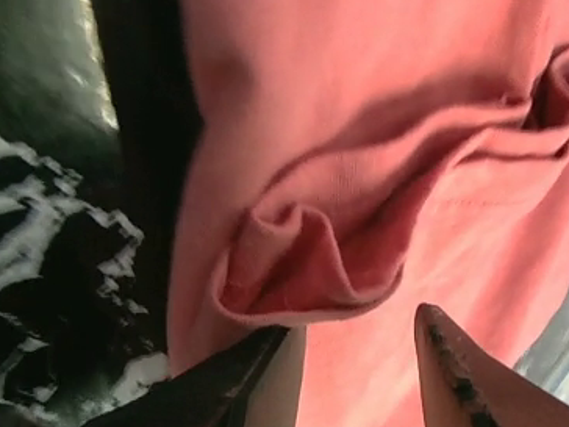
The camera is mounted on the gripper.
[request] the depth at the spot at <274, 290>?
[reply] about 12.4 centimeters
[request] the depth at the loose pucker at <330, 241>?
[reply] about 12.0 centimeters
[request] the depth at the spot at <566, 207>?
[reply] about 25.7 centimeters
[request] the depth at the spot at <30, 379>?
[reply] about 10.5 centimeters
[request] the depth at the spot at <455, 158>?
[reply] about 14.4 centimeters
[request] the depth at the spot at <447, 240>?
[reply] about 17.9 centimeters
